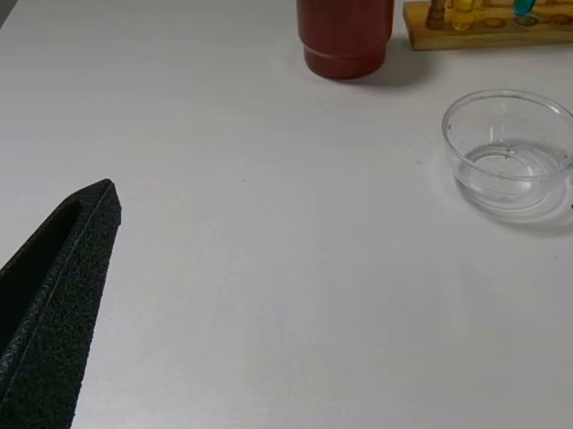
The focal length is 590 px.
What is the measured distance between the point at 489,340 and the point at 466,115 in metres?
0.182

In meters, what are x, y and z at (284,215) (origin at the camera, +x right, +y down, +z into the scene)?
(-0.001, 0.001, 0.383)

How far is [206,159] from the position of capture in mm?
426

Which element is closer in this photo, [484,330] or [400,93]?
[484,330]

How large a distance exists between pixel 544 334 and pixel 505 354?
26 millimetres

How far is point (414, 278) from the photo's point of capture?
343mm

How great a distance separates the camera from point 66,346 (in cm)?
9.5

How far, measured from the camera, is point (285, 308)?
336 mm

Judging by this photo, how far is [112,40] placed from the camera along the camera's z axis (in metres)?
0.539

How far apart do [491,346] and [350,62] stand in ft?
0.839

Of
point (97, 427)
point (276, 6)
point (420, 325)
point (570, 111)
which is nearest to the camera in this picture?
point (97, 427)

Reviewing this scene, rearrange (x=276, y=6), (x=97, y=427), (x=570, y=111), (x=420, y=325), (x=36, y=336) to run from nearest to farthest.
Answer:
(x=36, y=336)
(x=97, y=427)
(x=420, y=325)
(x=570, y=111)
(x=276, y=6)

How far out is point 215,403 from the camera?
0.985 ft

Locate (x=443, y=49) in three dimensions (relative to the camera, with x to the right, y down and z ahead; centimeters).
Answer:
(13.3, -14.0, 49.5)

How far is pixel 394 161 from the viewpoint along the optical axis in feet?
1.344

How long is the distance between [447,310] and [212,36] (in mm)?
334

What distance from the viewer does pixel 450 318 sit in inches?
12.70

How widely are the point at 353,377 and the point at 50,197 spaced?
0.243 metres

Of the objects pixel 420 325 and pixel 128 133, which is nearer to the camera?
pixel 420 325

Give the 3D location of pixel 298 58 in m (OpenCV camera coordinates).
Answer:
(0.011, -0.131, 0.498)

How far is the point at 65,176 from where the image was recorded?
425 mm

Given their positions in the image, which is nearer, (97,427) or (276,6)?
(97,427)

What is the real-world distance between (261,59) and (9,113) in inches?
8.18
